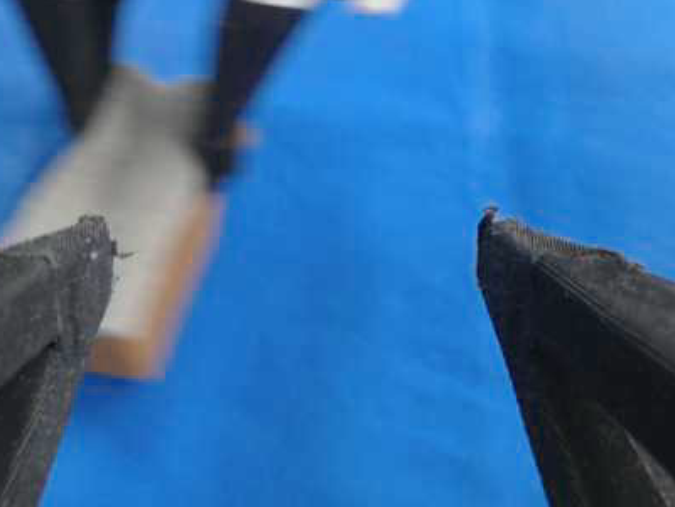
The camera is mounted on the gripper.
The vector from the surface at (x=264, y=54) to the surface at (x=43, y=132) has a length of 13.4 centimetres.
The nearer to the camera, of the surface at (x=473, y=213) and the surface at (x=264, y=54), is the surface at (x=264, y=54).
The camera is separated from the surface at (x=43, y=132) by 39.6 centimetres.
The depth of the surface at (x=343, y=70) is 42.4 centimetres.
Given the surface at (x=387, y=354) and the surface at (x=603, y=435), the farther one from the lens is the surface at (x=387, y=354).
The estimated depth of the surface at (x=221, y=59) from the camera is 29.9 centimetres.
